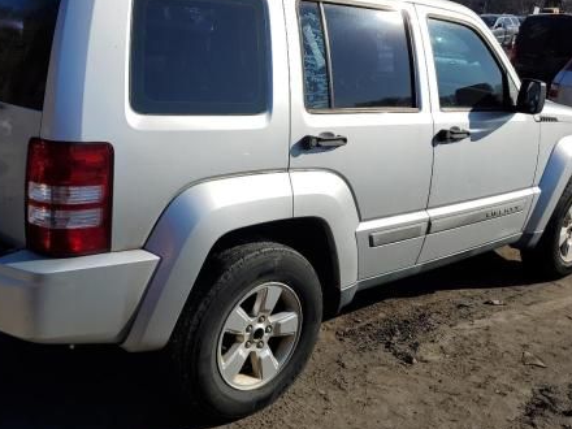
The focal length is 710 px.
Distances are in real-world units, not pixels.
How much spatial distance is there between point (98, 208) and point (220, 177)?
51 cm

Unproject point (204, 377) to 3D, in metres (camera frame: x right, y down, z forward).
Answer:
(-0.33, 0.66, 2.88)

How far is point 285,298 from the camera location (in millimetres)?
3138

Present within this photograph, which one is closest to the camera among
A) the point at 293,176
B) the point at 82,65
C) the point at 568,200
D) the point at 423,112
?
the point at 82,65

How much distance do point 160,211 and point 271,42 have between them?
0.87 metres

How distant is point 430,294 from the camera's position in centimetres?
474

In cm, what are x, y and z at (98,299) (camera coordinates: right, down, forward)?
(-67, 31, 253)

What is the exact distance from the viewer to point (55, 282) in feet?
7.99

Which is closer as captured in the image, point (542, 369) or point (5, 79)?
point (5, 79)

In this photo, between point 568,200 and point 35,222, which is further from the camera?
point 568,200

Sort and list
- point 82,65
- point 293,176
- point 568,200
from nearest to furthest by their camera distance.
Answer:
point 82,65
point 293,176
point 568,200

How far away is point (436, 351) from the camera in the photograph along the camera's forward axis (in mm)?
3932

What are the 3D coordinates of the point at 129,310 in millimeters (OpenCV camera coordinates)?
(-582, 354, 2628)

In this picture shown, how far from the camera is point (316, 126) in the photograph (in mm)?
3089

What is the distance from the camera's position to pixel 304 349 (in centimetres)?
329

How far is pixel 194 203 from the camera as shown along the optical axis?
2.66 metres

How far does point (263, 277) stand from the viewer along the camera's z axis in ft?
9.69

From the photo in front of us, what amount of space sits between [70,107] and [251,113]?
2.51 ft

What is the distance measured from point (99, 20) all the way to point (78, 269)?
0.88 metres

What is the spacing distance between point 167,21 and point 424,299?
8.96 ft

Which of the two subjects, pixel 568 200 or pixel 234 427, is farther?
pixel 568 200

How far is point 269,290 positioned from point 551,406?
4.94 feet

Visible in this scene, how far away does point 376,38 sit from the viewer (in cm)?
348
